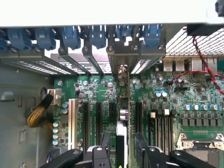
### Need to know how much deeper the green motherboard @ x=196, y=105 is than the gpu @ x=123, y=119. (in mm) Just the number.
48

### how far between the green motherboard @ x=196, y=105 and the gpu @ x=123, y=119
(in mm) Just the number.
124

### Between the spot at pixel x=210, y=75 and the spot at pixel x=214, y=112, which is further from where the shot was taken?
spot at pixel x=214, y=112

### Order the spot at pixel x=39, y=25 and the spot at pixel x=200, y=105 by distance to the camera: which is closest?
spot at pixel x=39, y=25

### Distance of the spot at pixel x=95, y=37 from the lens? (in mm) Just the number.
101

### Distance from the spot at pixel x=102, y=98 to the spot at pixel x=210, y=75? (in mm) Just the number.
150

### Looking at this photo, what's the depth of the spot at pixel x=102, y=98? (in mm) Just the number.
221

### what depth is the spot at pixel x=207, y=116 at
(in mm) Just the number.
212

